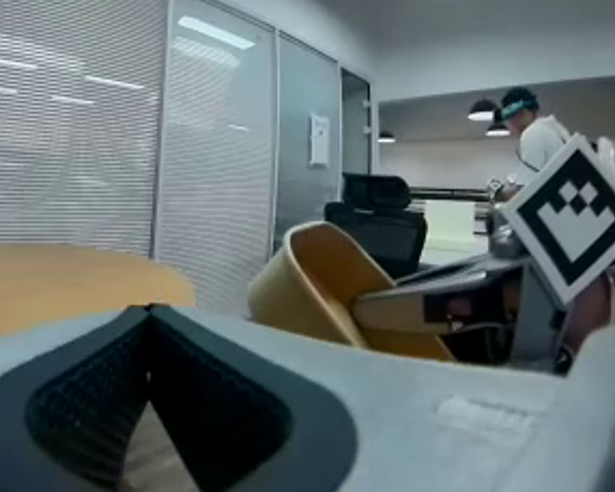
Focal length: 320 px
### What's the camera's distance to the spot at x=147, y=235? Give it in metres. Round it.
roughly 1.7 m

### How far apart, point to point, are the spot at x=345, y=132 and the spot at x=93, y=198? Give it in metres. Round it.
roughly 2.9 m

### Could you check if the spot at x=16, y=213 is closer to the camera than 0.6 m?
no

